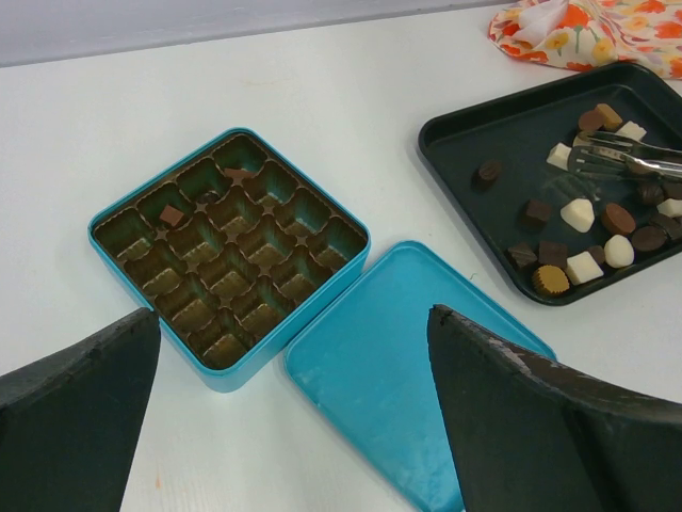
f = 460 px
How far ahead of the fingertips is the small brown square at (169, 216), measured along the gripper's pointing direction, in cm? 21.4
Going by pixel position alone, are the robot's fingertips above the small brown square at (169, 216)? no
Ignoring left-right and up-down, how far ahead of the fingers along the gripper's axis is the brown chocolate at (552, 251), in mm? 206
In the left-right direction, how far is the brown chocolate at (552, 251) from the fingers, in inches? 9.9 right
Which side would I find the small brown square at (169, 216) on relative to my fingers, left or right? left
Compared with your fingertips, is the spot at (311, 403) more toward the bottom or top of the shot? bottom
